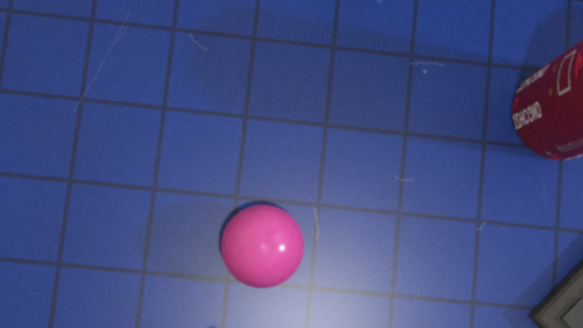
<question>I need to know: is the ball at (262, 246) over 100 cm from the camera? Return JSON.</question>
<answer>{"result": false}</answer>
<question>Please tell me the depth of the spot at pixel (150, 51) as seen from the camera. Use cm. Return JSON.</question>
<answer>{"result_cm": 45.2}</answer>
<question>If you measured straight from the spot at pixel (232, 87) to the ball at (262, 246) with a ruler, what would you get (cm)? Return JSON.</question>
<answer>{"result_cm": 10.0}</answer>
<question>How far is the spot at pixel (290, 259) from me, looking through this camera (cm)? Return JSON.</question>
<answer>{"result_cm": 40.5}</answer>
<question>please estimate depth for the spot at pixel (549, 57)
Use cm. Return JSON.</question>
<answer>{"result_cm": 46.0}</answer>
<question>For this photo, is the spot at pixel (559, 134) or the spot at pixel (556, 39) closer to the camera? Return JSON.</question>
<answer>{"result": "spot at pixel (559, 134)"}</answer>
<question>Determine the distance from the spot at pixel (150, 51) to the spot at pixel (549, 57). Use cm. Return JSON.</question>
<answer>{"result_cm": 22.7}</answer>
